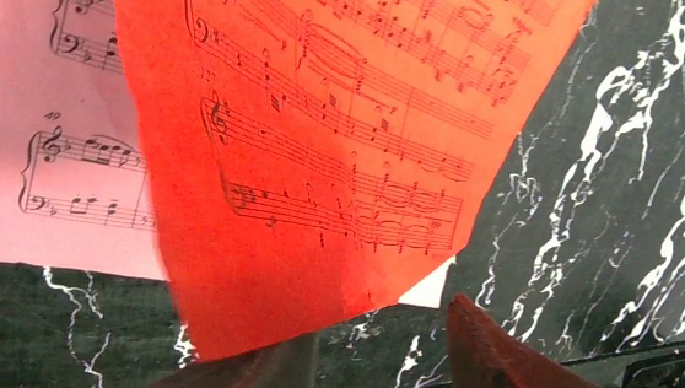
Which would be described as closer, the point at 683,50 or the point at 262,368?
the point at 262,368

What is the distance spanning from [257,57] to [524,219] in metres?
0.18

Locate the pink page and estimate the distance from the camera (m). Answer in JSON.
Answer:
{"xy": [49, 145], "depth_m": 0.176}

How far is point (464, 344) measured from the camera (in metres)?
0.12

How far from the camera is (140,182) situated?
19.3cm

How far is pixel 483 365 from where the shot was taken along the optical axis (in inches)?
3.71

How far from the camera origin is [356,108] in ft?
0.70

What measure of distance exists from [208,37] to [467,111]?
0.379ft

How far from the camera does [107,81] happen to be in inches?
6.85

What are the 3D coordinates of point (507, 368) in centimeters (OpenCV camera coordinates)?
(2.8, 2.9, 8.5)

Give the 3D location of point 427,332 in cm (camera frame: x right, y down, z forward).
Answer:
(5.0, 8.1, 30.4)

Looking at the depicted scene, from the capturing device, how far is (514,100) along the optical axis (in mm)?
245

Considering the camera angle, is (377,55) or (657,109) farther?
(657,109)

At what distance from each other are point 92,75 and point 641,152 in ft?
0.95

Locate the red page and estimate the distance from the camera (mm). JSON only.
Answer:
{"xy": [344, 120], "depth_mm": 214}

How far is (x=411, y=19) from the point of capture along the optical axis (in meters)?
0.20

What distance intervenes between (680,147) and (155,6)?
0.31 meters

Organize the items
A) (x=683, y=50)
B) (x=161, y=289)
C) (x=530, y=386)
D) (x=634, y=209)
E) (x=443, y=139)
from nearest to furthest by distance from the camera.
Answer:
(x=530, y=386)
(x=161, y=289)
(x=443, y=139)
(x=683, y=50)
(x=634, y=209)

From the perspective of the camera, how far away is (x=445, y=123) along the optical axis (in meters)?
0.23
